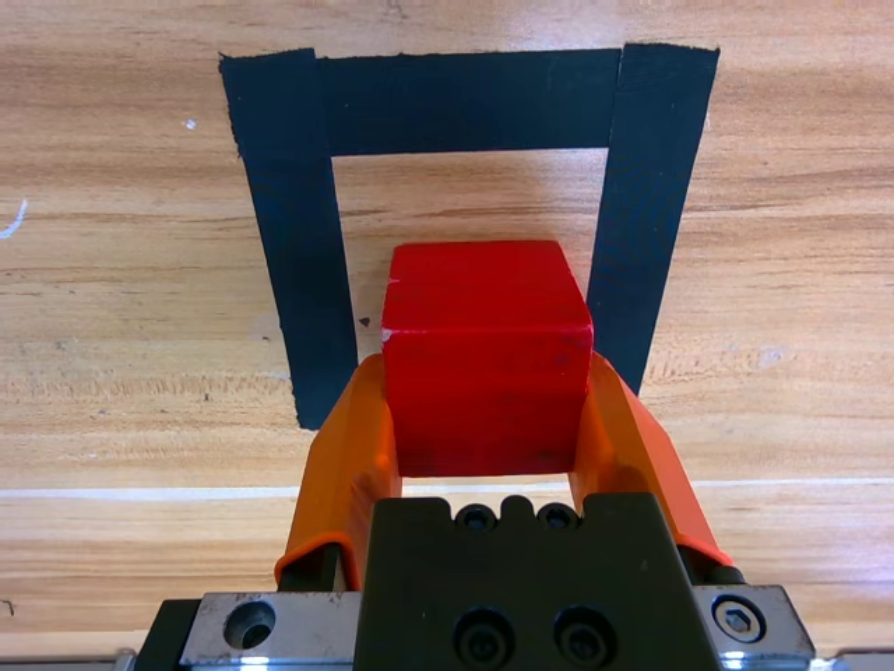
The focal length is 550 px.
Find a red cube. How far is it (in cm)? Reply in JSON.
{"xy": [485, 320], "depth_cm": 10.4}
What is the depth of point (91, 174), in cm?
12.5
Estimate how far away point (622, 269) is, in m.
0.14
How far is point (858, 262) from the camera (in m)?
0.14
